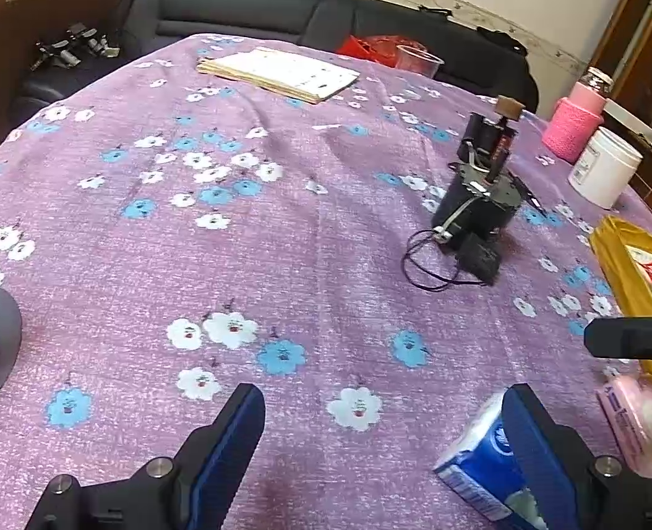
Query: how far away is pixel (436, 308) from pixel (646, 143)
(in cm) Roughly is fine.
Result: About 133cm
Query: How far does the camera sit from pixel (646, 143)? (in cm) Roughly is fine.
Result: About 93cm
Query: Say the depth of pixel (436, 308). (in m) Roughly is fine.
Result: About 0.23m
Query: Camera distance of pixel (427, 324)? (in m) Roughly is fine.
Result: About 0.22m
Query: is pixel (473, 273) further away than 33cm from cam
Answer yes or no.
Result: No
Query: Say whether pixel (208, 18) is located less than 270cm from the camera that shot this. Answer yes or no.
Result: Yes
